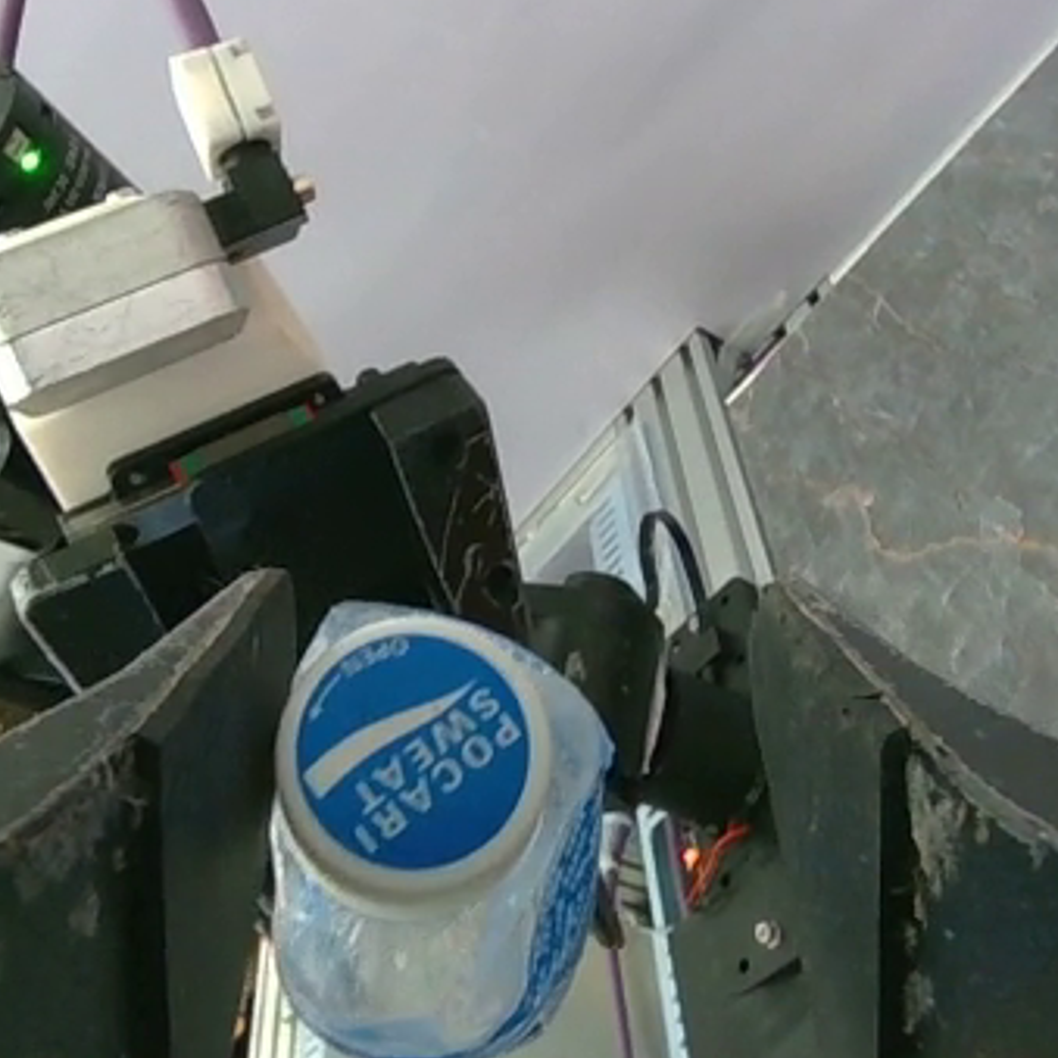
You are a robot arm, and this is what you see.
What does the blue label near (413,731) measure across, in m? 0.025 metres
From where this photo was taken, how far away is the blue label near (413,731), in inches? 5.2 inches
